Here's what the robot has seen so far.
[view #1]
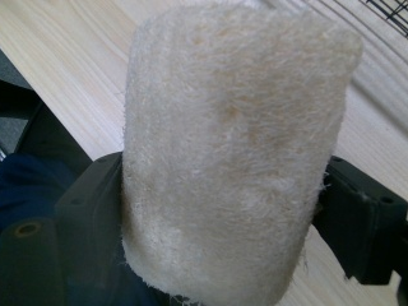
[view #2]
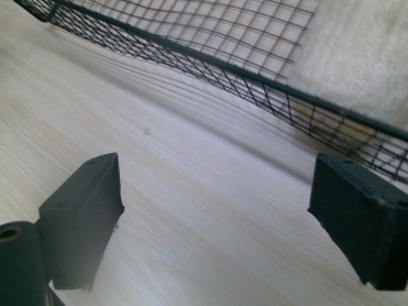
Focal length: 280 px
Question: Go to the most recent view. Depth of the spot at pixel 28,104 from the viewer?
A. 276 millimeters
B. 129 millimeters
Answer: A

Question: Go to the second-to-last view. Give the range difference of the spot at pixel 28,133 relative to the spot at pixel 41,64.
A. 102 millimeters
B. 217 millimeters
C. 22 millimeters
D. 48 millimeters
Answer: B

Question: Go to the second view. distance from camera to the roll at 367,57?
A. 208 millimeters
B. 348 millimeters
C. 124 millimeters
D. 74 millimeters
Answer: C

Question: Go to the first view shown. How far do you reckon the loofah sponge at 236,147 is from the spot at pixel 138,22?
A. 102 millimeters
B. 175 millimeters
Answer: B

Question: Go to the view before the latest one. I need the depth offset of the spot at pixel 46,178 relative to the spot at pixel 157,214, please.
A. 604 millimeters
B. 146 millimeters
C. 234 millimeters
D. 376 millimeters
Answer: C

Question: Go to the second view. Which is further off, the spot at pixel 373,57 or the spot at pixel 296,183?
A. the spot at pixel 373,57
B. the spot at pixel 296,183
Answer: B

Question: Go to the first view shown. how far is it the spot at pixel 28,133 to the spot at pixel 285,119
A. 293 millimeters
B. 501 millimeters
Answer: B

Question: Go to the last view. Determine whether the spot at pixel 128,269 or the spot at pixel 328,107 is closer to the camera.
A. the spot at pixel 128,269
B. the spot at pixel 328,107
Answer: B

